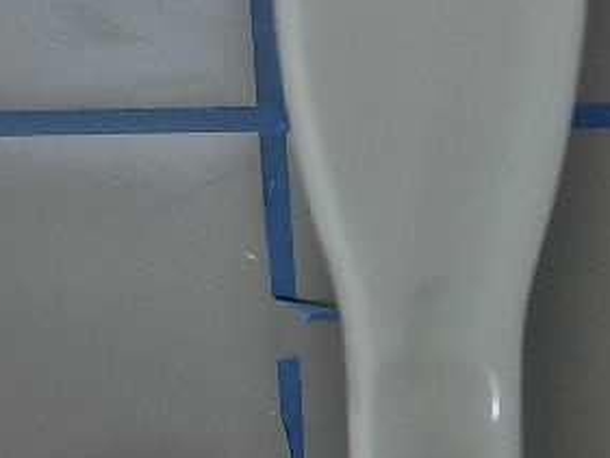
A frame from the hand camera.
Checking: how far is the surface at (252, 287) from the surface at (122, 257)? 0.054 metres
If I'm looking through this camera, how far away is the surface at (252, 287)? 0.415 metres
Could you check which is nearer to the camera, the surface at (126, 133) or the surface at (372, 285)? the surface at (372, 285)
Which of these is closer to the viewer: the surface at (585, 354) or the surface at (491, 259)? the surface at (491, 259)
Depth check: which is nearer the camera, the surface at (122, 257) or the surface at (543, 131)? the surface at (543, 131)
